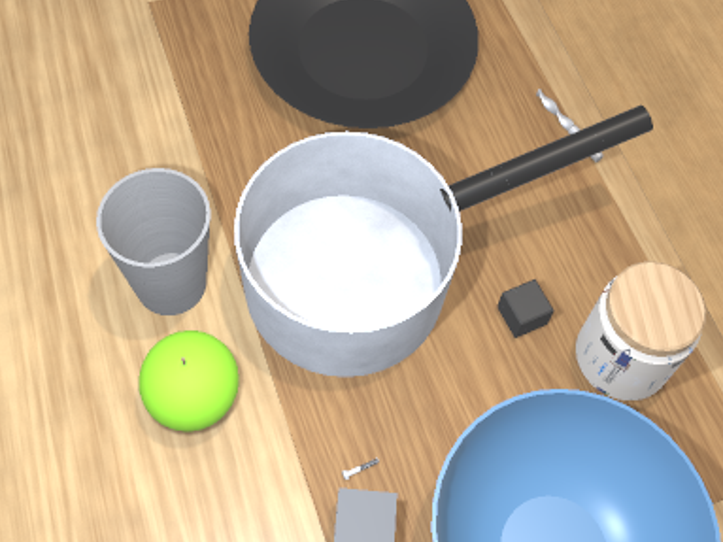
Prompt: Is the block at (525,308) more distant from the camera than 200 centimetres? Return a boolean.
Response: false

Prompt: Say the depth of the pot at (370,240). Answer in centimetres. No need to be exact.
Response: 86 centimetres

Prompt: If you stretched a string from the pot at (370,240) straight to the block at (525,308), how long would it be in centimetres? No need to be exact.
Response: 14 centimetres

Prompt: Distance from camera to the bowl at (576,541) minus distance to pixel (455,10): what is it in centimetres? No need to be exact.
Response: -19 centimetres

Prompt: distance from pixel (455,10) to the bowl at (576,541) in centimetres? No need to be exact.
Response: 49 centimetres

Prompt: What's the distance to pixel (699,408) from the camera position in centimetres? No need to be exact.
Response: 81 centimetres

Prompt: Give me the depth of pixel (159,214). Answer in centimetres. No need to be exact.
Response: 80 centimetres

